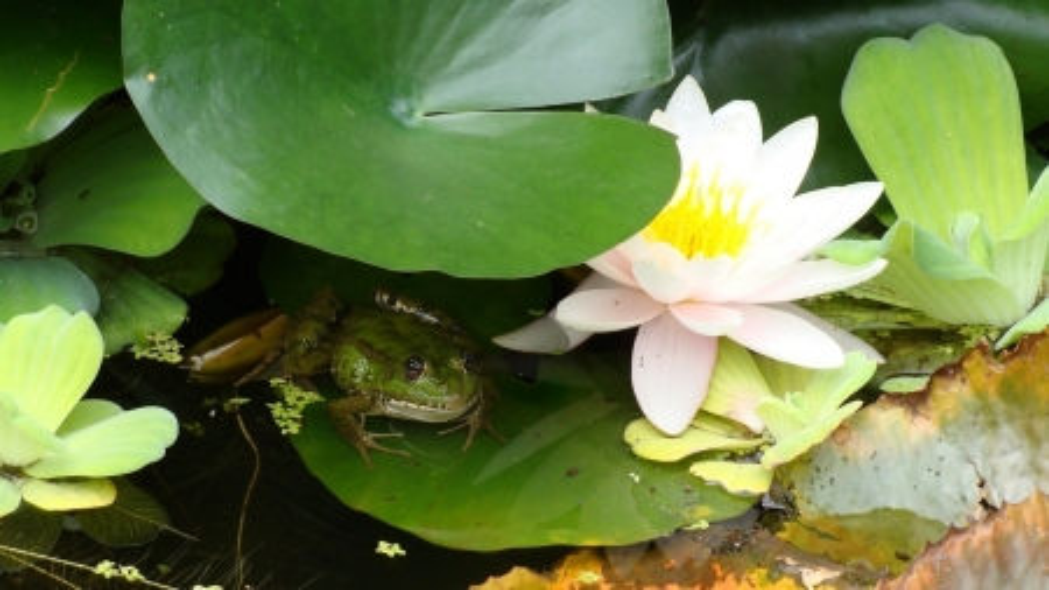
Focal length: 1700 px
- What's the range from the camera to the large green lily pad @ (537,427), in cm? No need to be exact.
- ~51 centimeters
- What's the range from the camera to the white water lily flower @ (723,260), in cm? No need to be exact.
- ~48 centimeters
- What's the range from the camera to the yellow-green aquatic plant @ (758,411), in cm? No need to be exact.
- ~48 centimeters
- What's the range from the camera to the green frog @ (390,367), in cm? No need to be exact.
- ~53 centimeters
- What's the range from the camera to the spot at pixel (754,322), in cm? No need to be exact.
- ~50 centimeters
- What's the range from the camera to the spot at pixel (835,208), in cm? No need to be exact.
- ~50 centimeters
